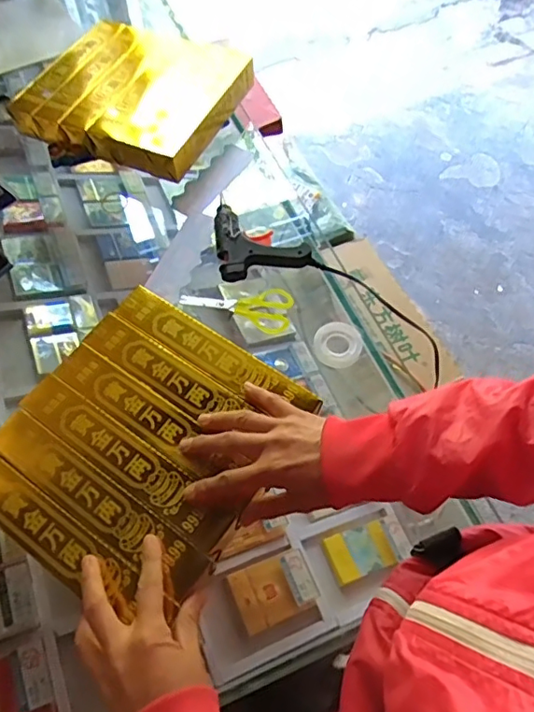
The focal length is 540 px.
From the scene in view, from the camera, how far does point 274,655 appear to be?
57.0 cm

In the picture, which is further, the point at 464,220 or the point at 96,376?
the point at 464,220

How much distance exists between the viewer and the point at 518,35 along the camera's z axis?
2.050 meters

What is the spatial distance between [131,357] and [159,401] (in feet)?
0.186

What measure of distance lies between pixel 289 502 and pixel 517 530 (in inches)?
7.18

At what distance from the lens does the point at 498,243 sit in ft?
5.382

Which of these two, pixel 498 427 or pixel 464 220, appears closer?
pixel 498 427

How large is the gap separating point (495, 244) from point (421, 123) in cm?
51.9

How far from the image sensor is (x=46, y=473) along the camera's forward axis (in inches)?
18.96

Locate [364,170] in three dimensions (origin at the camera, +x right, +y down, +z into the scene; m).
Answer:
(0.320, -0.608, 1.778)

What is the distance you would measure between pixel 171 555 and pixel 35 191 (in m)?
0.616

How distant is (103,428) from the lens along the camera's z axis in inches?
19.74

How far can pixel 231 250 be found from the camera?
625 mm

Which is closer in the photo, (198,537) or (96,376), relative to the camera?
(198,537)

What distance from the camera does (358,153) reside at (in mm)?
1816

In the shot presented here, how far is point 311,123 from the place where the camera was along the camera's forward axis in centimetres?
215.4

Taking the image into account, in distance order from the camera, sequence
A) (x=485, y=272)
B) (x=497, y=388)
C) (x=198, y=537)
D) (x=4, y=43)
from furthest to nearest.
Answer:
(x=485, y=272) > (x=4, y=43) > (x=198, y=537) > (x=497, y=388)

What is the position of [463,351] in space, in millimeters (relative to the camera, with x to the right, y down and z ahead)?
(544, -12, 1500)

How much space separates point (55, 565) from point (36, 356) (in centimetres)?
30.2

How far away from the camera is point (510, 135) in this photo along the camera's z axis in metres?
1.816

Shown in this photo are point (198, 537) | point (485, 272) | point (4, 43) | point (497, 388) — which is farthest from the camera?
point (485, 272)

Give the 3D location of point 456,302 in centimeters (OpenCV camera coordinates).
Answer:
(54.5, -15.4, 155.5)

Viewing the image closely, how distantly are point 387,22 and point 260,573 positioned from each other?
2.244 metres
